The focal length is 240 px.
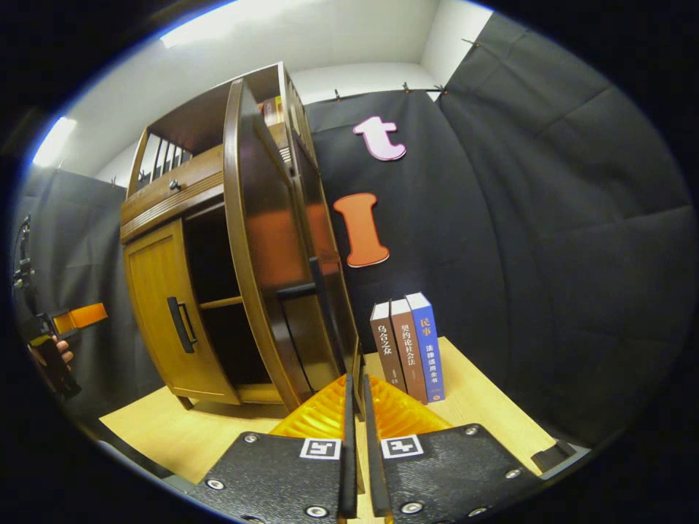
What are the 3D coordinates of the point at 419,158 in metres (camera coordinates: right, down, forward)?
(0.224, -0.380, 0.659)

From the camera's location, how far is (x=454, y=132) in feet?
2.190

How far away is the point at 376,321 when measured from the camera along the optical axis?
0.283 m

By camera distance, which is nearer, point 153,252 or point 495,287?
point 153,252

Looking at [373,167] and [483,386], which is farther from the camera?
[373,167]

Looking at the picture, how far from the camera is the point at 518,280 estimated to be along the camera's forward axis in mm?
612

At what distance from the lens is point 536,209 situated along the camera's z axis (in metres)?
0.557

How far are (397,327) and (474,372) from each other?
19.5cm

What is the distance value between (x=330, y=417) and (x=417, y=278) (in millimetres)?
586

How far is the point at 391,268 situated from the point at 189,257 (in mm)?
498

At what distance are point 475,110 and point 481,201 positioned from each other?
48.8 centimetres

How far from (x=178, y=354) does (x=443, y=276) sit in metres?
0.699

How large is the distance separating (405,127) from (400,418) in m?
0.876

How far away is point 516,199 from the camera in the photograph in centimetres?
60.2

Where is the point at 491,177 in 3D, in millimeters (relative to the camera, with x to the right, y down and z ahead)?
(485, -330, 644)

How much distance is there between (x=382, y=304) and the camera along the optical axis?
1.253ft

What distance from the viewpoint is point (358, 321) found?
63.5 centimetres

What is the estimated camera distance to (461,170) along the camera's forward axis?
2.123 feet

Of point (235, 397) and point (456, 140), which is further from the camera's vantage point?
point (456, 140)

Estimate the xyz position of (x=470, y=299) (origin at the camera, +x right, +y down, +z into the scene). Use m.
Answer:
(0.363, 0.125, 0.620)

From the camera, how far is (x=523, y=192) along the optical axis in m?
0.581
